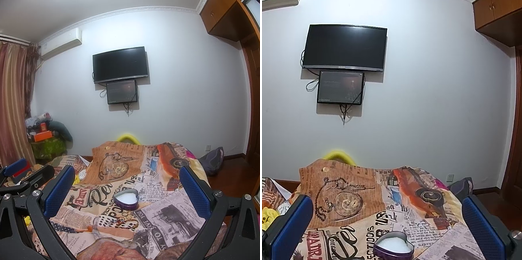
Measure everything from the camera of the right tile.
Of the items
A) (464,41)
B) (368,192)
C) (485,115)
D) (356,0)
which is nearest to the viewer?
(368,192)

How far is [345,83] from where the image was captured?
1.46 metres

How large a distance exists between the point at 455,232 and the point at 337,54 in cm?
152.2

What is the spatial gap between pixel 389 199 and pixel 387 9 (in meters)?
1.73

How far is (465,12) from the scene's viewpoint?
1692 mm

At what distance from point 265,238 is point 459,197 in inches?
69.43

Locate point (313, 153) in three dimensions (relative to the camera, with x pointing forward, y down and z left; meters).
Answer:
(1.530, 0.209, 0.736)

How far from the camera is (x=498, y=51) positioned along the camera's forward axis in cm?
185.2

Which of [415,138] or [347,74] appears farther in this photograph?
[415,138]

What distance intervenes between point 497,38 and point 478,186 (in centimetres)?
194.4

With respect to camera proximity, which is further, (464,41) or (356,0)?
(464,41)

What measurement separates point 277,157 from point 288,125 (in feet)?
1.11

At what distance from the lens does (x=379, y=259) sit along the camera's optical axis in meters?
0.35

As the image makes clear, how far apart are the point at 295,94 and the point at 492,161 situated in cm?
237.5

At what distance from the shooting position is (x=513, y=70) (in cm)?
189.5

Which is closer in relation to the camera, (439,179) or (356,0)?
(356,0)

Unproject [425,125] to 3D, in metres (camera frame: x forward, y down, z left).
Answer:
(1.741, -0.044, -0.333)

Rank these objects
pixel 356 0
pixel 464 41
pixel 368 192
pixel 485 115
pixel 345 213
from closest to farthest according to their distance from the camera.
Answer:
pixel 345 213 < pixel 368 192 < pixel 356 0 < pixel 464 41 < pixel 485 115

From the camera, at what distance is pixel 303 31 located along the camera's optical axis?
4.483ft

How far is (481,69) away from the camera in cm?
181.6

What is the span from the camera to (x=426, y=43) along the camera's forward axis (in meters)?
1.64

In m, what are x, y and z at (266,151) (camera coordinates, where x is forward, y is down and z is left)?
(1.412, 0.183, 1.226)

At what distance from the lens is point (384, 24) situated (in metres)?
1.53
